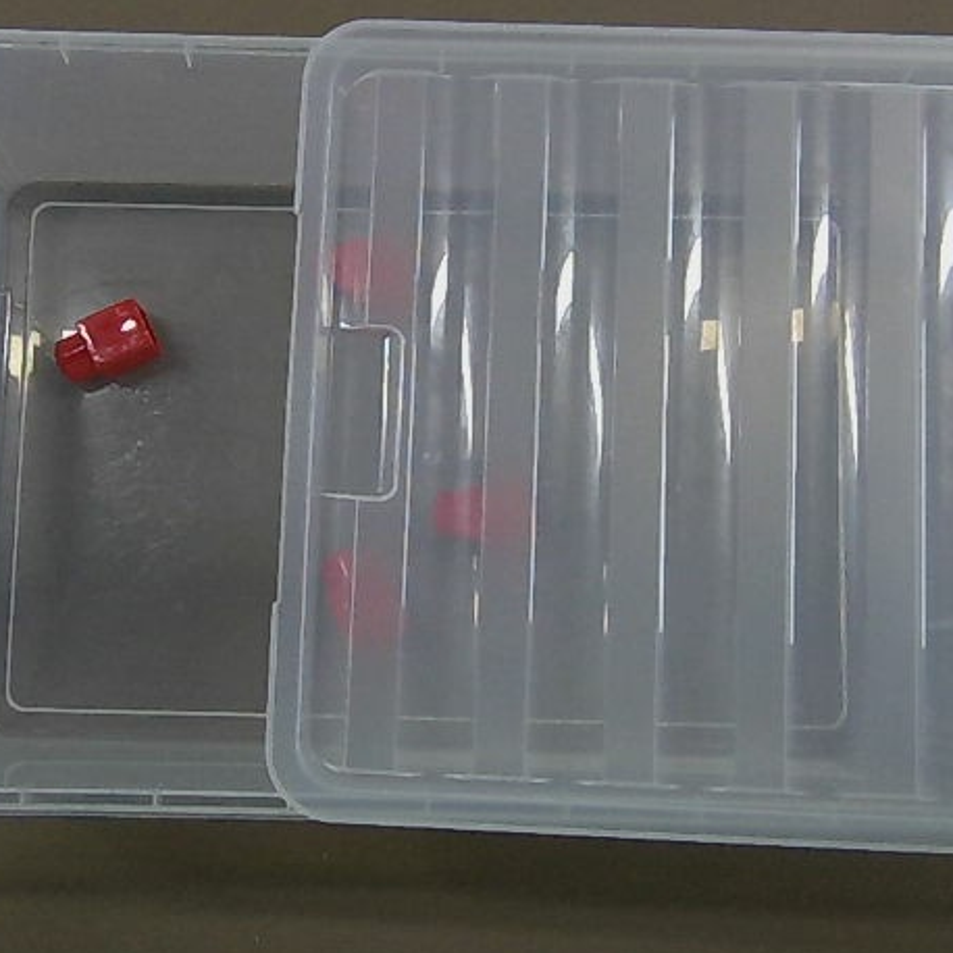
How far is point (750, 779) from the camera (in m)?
0.662
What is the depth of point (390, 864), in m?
0.835
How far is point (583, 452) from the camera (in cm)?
75.1
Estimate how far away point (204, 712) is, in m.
0.841
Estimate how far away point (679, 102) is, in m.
0.700
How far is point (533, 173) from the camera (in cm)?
69.7
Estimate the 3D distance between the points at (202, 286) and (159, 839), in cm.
33.2
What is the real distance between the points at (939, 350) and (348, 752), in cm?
34.5
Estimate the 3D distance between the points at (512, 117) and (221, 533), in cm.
30.6
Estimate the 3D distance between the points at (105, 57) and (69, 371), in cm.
20.0
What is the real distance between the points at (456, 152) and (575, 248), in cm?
9.0
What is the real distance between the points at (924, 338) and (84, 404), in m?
0.476
